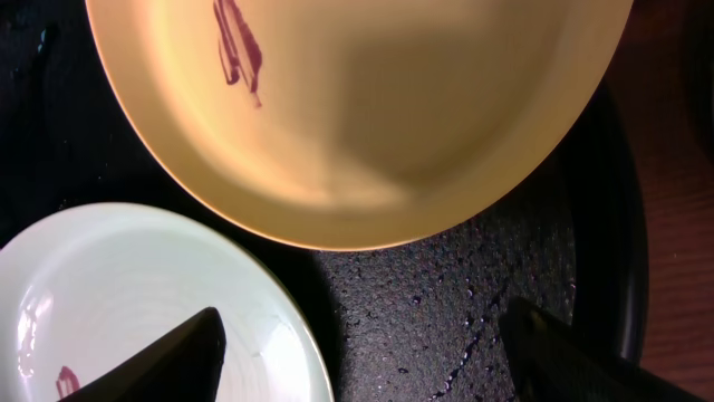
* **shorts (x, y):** Not in view
* **sideways and up-down gripper shift to the yellow plate at (357, 101):** 0.1 cm right / 4.7 cm up
